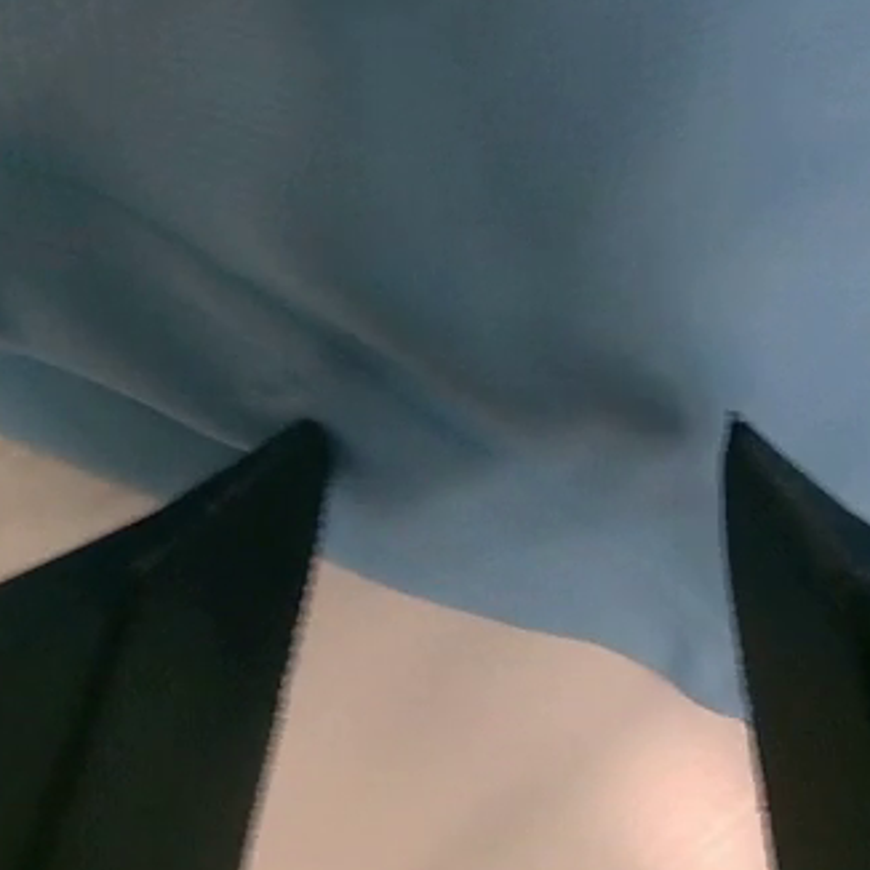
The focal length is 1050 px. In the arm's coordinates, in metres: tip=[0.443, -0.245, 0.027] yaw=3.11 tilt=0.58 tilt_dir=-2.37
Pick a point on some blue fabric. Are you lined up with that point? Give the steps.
Blue fabric: pixel (508, 73)
Where the gripper would land: (486, 399)
Error right in the image ≈ 0.004 m
Error up in the image ≈ 0.049 m
Image right, in the arm's axes = (cos(yaw), sin(yaw)) = (cos(3.11), sin(3.11)) = (-1.000, 0.032)
Image up, in the arm's axes = (-sin(yaw), cos(yaw)) = (-0.032, -1.000)
Move = error right × image right + error up × image up = 0.004 × (-1.000, 0.032) + 0.049 × (-0.032, -1.000) = (-0.006, -0.049) m
Goal = tip + move = (0.443, -0.245) + (-0.006, -0.049) = (0.437, -0.294) m
Distance to move = √((-0.006)² + (-0.049)²) = 0.049 m
Lined up (within 0.02 m)? 0.049 ≥ 0.02, so no
